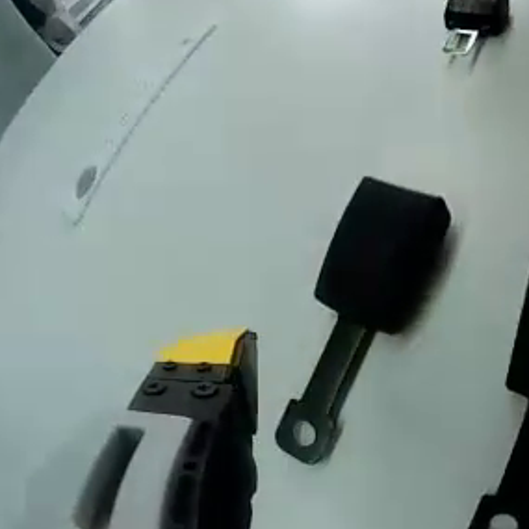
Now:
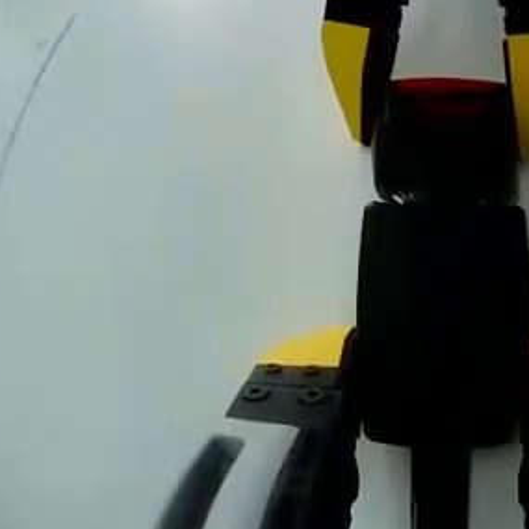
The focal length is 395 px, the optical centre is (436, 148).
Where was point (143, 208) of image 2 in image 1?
[243, 159]
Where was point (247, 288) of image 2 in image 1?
[291, 215]
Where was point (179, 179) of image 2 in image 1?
[271, 146]
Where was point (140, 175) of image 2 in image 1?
[247, 139]
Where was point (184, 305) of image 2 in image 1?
[249, 217]
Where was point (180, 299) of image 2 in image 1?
[248, 214]
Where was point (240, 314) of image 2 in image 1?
[280, 228]
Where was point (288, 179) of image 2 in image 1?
[336, 159]
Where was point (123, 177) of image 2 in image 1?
[235, 138]
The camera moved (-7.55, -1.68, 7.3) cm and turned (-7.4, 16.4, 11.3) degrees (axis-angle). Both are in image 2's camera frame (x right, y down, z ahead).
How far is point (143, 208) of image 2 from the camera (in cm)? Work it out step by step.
Same point in image 1: (243, 159)
Lens distortion: too large to triangulate
Estimated depth: about 14.8 cm
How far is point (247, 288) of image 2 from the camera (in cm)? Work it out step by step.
Same point in image 1: (291, 215)
Lens distortion: too large to triangulate
Estimated depth: about 13.4 cm
